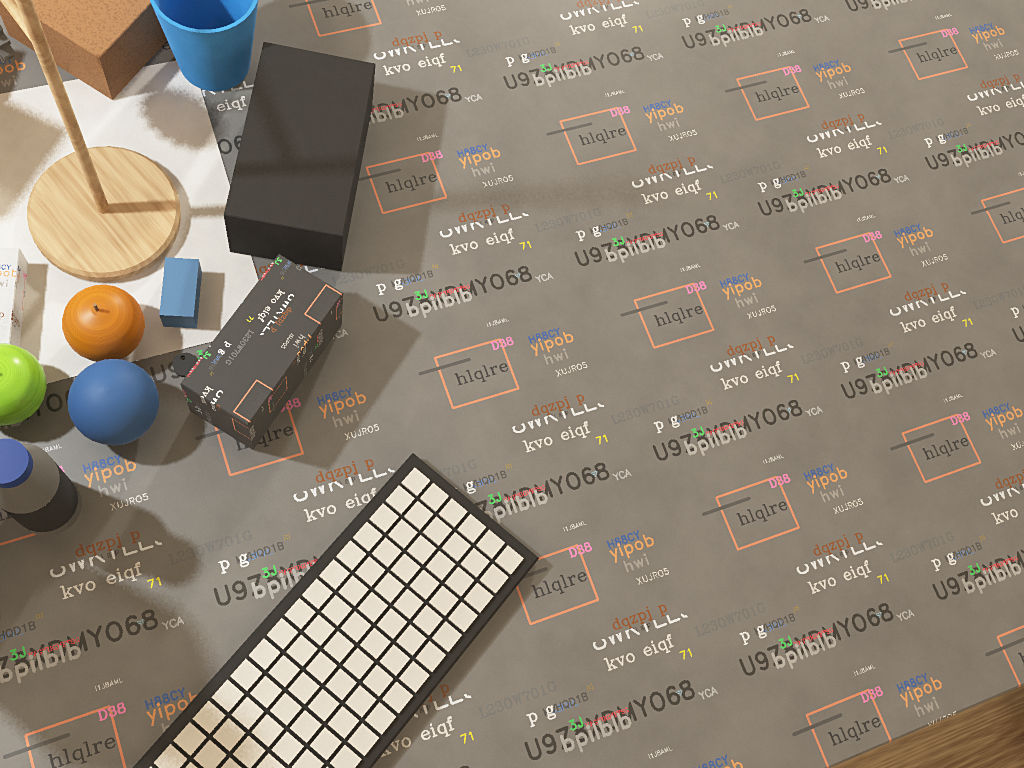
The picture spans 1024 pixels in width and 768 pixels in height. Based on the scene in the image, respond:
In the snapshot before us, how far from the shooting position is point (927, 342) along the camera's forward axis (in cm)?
101.4

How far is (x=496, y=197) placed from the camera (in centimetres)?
99.1

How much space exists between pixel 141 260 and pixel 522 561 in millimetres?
389

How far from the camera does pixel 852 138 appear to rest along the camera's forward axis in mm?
1073

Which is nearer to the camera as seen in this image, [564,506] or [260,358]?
[260,358]

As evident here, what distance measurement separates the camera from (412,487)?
877mm

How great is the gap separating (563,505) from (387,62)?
43.3 centimetres

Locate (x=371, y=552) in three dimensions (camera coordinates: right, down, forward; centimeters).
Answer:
(-10.7, 12.9, 85.9)

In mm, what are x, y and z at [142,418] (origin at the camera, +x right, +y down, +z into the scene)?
(-273, 26, 831)

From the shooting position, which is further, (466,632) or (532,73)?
(532,73)

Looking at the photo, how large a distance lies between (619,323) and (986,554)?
0.369 meters

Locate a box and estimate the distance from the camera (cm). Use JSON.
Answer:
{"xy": [300, 157], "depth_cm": 89.6}

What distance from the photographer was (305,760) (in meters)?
0.801

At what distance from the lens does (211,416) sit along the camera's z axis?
2.820 ft

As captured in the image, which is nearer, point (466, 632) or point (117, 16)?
point (466, 632)

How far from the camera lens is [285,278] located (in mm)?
861

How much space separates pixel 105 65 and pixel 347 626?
0.494 meters

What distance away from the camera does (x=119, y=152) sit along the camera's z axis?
3.053 feet
